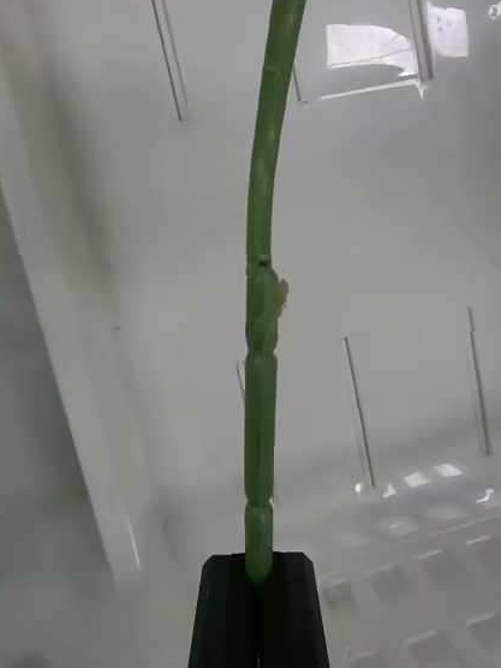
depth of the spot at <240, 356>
Looks like 219 mm.
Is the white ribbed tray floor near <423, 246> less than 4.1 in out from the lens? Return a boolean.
False
